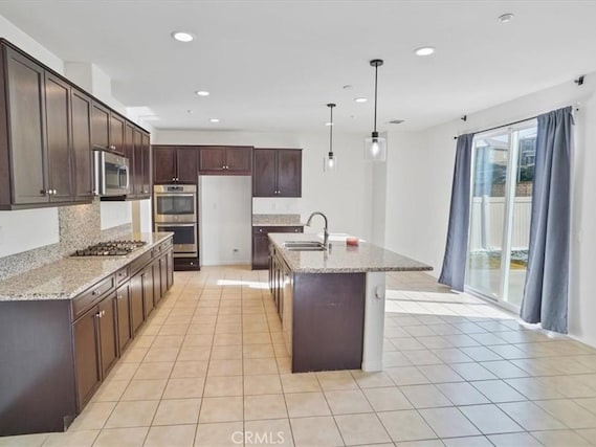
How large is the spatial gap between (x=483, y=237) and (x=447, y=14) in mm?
3718

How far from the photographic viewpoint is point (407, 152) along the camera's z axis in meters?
6.98

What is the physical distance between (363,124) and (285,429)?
515 centimetres

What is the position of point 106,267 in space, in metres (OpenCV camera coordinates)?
(-1.53, 0.35, 2.82)

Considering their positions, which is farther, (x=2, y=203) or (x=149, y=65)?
(x=149, y=65)

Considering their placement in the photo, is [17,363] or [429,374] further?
[429,374]

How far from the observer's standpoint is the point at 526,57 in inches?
124

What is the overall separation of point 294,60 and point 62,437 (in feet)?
10.7

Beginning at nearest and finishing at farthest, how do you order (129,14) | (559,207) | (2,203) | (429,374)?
(2,203) < (129,14) < (429,374) < (559,207)

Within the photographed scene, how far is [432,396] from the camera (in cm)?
269

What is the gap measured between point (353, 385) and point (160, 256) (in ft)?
9.47

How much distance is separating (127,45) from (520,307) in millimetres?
5073

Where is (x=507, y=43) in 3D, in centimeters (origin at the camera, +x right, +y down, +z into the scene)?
(162, -140, 287)

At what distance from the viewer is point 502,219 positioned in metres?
4.93

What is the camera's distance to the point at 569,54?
3.11 metres

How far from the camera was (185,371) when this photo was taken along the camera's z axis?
296 cm

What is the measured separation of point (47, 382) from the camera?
7.05 ft

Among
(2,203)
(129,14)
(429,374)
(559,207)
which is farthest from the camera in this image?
(559,207)

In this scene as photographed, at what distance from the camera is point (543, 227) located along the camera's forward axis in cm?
395

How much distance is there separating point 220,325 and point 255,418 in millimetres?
1720

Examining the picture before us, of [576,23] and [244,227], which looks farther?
[244,227]

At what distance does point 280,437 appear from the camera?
2189mm

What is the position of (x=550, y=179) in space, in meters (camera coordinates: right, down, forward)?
(2.64, -0.46, 3.89)
